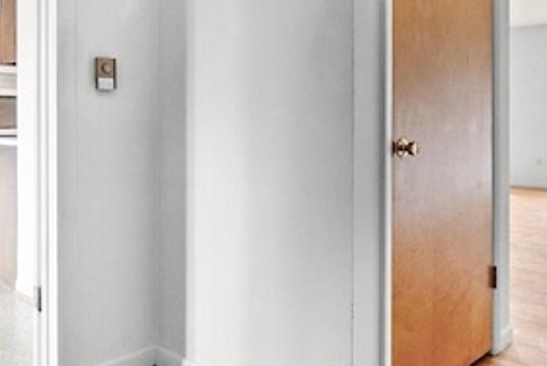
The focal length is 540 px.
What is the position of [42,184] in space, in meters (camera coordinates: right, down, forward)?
(-0.88, -0.01, 2.25)

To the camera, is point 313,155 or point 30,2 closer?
point 313,155

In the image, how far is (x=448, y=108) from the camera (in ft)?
6.76

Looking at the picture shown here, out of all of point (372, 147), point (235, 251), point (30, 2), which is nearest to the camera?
point (372, 147)

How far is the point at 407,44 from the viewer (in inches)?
72.2

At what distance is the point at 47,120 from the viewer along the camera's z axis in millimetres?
2222

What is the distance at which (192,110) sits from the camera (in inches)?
88.3

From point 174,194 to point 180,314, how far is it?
0.50 m

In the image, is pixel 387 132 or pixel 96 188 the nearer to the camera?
pixel 387 132

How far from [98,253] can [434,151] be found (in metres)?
1.41

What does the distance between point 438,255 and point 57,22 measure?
1721 mm

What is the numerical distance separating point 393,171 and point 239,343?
2.89ft

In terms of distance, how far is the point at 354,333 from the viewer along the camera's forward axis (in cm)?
174

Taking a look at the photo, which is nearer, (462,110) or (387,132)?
(387,132)

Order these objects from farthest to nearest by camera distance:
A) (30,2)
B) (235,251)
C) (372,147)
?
(30,2) > (235,251) > (372,147)

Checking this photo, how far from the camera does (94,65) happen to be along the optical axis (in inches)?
87.9

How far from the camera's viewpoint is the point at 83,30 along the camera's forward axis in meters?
2.19

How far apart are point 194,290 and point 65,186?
0.65 metres

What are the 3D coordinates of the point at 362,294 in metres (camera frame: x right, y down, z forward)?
(0.30, 0.35, 1.75)

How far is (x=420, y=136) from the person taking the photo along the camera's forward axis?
193 cm

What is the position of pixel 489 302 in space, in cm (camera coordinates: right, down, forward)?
(100, 54, 241)

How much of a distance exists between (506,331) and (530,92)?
21.2 feet

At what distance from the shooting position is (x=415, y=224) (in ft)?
6.38
